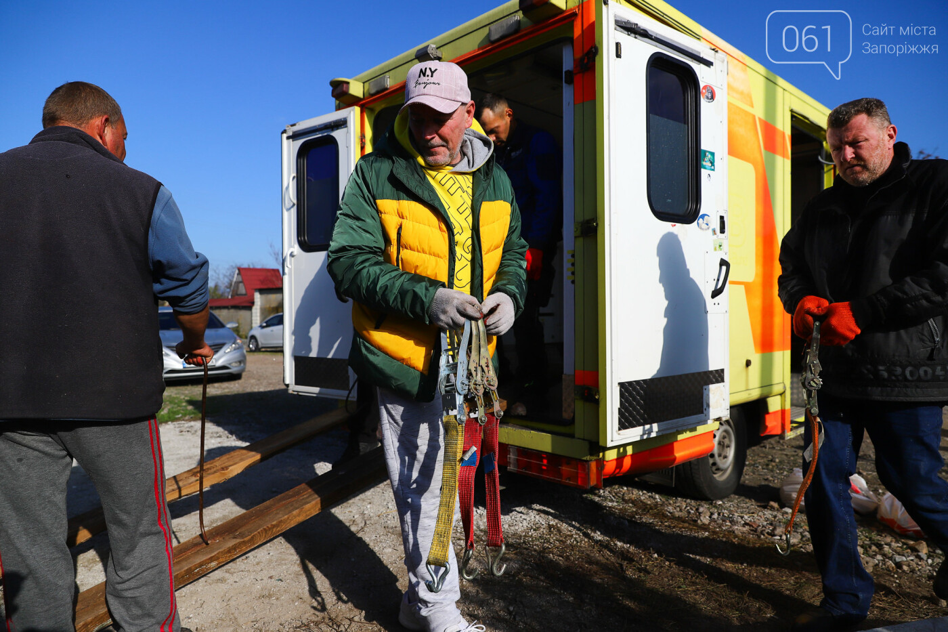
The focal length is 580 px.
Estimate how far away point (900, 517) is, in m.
3.395
